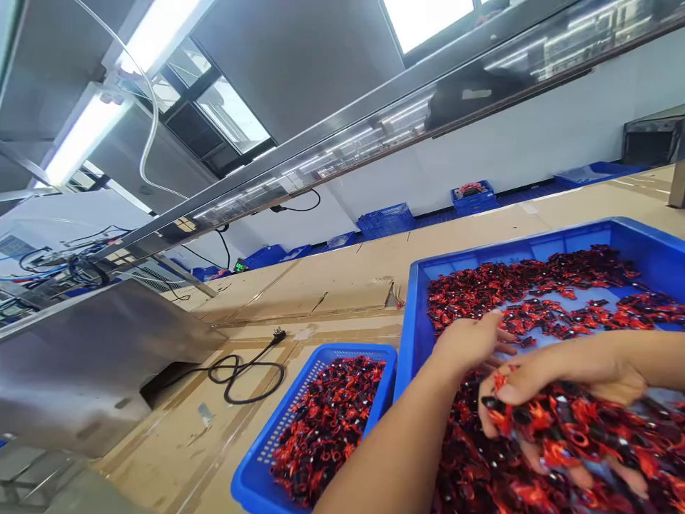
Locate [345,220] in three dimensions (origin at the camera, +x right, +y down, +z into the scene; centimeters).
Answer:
(8.0, -75.2, 350.3)

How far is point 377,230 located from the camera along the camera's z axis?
9.810 feet

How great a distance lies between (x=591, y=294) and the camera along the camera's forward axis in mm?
346

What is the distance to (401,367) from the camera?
316 mm

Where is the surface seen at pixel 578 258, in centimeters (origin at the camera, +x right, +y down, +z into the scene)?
(49.7, 0.6, 39.4)

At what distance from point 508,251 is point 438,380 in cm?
42.2

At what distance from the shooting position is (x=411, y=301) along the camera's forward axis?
425 mm

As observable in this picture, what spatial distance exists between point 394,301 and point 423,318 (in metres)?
0.202

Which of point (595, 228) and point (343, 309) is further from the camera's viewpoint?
point (343, 309)

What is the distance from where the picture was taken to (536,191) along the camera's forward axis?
250.9 centimetres

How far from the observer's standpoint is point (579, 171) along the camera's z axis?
226.9cm

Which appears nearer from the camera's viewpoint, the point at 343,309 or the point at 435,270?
the point at 435,270

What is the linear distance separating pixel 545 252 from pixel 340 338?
56.8 centimetres

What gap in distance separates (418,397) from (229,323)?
1.037 metres

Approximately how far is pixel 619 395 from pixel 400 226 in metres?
2.724

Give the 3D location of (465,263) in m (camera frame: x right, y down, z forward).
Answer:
(0.307, 0.023, 0.509)

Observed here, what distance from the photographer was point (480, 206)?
2160 millimetres

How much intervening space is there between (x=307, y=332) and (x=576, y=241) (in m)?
0.751

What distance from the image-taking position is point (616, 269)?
349 mm

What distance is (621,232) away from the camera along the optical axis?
33.9 cm
